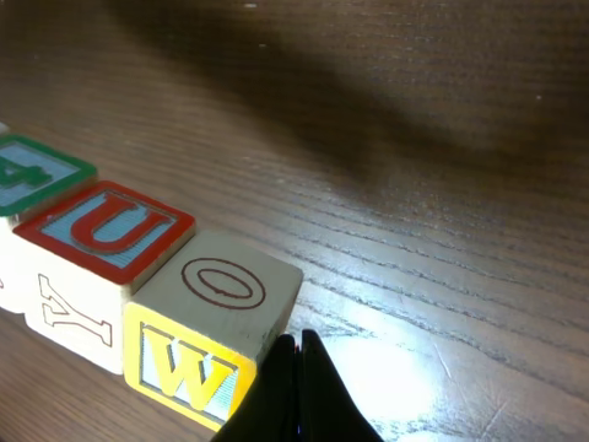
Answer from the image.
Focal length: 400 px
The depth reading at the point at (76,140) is 22.1 cm.
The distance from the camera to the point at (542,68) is 12.9 cm.
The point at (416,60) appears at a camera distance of 14.4 cm.
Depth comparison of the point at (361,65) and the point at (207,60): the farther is the point at (207,60).
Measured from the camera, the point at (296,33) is 16.1 cm away.
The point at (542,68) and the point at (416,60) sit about 4.0 cm from each other.
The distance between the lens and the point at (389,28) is 14.6 cm.
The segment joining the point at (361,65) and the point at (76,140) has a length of 16.4 cm.
